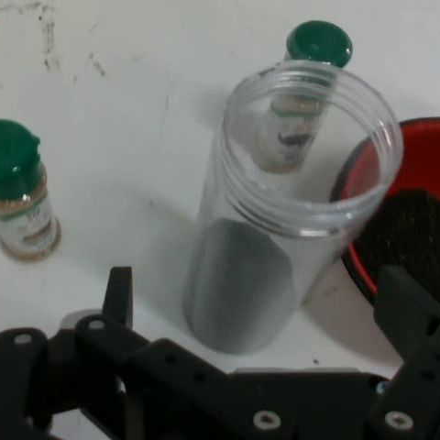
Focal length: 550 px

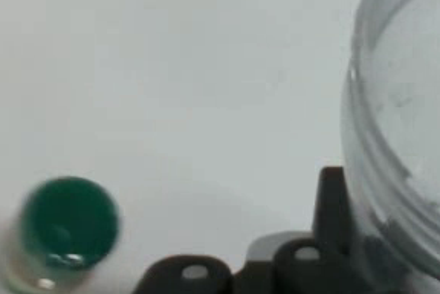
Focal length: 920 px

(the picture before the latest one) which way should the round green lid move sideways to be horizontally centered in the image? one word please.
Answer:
Left.
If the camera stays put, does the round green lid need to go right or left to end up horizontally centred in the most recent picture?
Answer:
Right.
